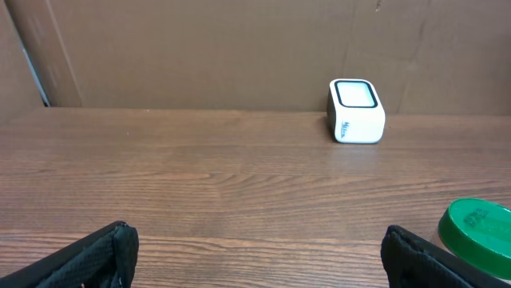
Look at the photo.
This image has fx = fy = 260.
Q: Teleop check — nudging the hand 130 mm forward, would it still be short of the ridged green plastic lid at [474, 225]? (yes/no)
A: no
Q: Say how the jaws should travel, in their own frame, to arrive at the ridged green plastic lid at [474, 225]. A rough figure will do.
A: 0.18 m right, 0.08 m down, 0.09 m forward.
